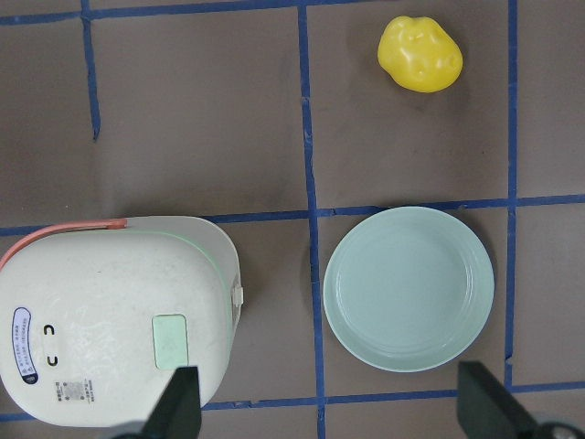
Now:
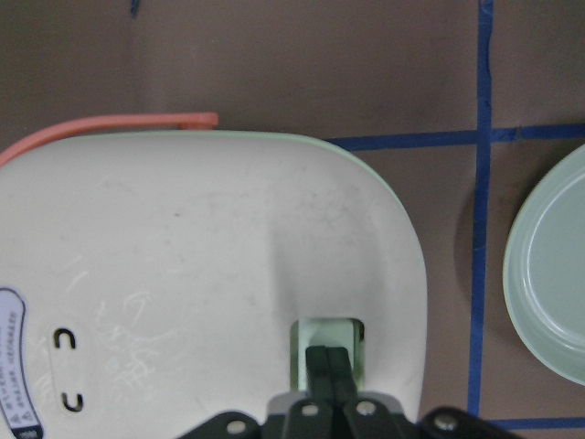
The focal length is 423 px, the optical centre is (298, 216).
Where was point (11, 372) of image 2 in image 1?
[23, 347]
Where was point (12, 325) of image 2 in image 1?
[24, 324]
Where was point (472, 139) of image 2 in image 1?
[305, 215]
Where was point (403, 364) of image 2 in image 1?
[207, 339]
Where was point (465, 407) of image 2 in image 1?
[315, 389]
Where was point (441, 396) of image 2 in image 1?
[298, 382]
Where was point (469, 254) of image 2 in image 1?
[309, 286]
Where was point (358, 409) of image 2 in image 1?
on the gripper
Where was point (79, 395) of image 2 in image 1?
[55, 357]
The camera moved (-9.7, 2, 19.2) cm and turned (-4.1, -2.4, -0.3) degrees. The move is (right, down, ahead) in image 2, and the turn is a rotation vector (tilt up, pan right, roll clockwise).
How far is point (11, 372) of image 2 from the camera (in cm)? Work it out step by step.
Match in image 1: (23, 347)
Lens distortion: small
Corrected for the turn = (23, 347) rotated by (4.1, 2.4, 0.3) degrees = (52, 310)
Parallax in y = 310 - 372 = -62 px
Pixels from centre = 310 - 216 = 94 px
Depth = (focal length * move down - pixels from centre * move ahead) / parallax = (423 * 2 - 94 * 19.2) / (-62) = (846 - 1804.8) / (-62) = -958.8 / (-62) = 15.5 cm
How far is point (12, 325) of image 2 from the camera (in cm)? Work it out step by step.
Match in image 1: (24, 324)
Lens distortion: small
Corrected for the turn = (24, 324) rotated by (4.1, 2.4, 0.3) degrees = (52, 289)
Parallax in x = 52 - 12 = 40 px
Pixels from centre = 52 - 298 = -246 px
Depth = (focal length * move right - pixels from centre * move ahead) / parallax = (423 * (-9.7) - (-246) * 19.2) / 40 = (-4103.1 - (-4723.2)) / 40 = 620.1 / 40 = 15.5 cm
